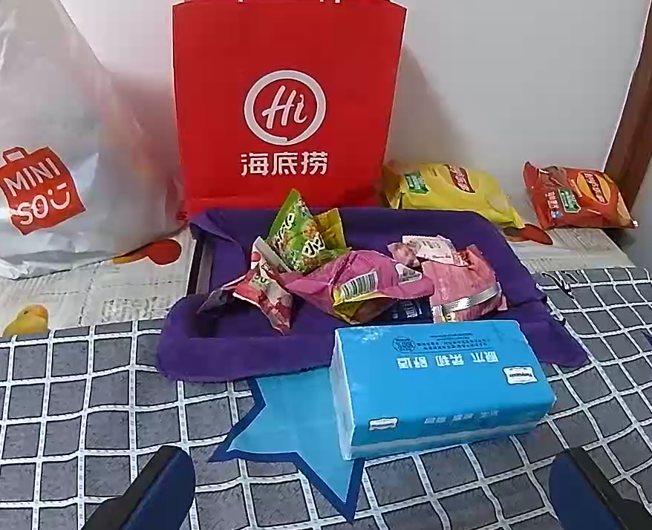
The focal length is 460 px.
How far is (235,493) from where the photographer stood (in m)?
0.283

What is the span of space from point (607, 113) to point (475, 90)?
263 millimetres

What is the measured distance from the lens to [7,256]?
17.31 inches

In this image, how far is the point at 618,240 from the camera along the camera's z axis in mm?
730

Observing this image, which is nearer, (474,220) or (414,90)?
(474,220)

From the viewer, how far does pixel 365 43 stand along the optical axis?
422 mm

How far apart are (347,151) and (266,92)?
112 millimetres

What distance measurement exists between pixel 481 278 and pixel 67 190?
1.381ft

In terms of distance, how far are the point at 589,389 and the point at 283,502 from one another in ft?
0.972

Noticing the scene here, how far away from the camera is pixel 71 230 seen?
0.442 m

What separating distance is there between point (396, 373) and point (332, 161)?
0.275m

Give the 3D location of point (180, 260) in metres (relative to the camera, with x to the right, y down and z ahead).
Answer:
(-0.163, -0.008, 0.497)

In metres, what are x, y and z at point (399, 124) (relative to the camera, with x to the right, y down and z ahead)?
(0.099, -0.201, 0.622)

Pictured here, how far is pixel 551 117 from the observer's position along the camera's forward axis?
642 mm

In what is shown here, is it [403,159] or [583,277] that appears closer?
[583,277]

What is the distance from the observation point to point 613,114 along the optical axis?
64.8 cm

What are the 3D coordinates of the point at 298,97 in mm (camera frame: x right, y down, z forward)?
(-30, -174, 453)

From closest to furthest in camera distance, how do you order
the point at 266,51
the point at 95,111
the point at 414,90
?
the point at 95,111, the point at 266,51, the point at 414,90

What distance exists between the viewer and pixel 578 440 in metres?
0.324

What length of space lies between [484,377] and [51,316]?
1.368ft

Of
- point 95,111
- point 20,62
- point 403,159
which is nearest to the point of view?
point 20,62

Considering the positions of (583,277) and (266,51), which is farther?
(583,277)

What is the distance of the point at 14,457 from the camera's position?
0.282m
